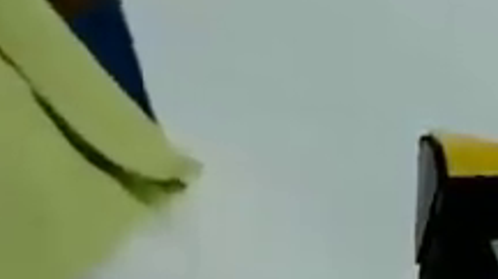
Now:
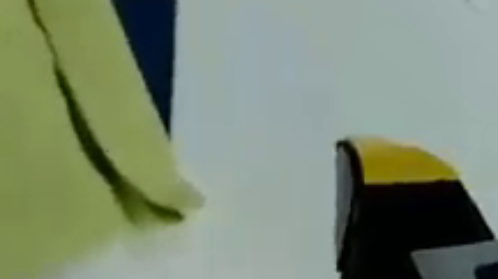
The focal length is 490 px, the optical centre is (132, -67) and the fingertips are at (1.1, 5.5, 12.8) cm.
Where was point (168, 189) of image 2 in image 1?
[167, 165]
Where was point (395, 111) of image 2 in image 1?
[373, 41]
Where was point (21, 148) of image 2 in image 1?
[27, 173]
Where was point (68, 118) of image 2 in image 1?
[59, 134]
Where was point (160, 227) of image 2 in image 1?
[170, 198]
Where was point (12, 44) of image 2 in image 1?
out of view
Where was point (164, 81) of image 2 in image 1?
[132, 72]
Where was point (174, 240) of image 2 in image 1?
[187, 208]
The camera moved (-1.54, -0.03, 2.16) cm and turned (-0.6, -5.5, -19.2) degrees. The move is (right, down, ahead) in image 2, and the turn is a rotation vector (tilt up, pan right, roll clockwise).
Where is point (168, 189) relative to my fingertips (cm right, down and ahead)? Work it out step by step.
Match in image 1: (167, 165)
Lens distortion: too large to triangulate
Depth ≈ 19.0 cm
Right of the camera ≈ 1.5 cm
Down from the camera ≈ 11.0 cm
Offset = (right, down, depth) - fingertips = (1.5, 11.0, 19.0) - (1.1, 5.5, 12.8) = (0.4, 5.5, 6.2) cm
Would the fingertips close on that exact spot? no
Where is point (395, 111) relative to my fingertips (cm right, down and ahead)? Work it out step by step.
Match in image 1: (373, 41)
Lens distortion: too large to triangulate
Depth ≈ 27.4 cm
Right of the camera ≈ 17.3 cm
Down from the camera ≈ 11.8 cm
Offset = (right, down, depth) - fingertips = (17.3, 11.8, 27.4) - (1.1, 5.5, 12.8) = (16.2, 6.3, 14.6) cm
Would the fingertips close on that exact spot? no
